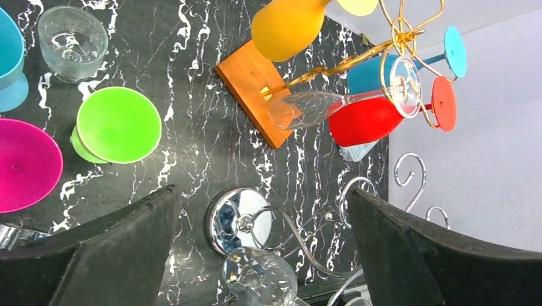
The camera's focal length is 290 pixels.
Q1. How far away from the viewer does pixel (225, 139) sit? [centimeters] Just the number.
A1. 56.9

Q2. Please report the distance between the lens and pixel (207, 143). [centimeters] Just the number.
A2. 54.5

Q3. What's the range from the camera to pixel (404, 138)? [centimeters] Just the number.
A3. 93.8

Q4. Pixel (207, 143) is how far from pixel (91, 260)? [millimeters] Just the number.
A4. 479

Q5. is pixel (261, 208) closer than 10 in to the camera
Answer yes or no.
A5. no

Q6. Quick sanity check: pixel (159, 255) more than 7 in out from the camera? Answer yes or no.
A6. no

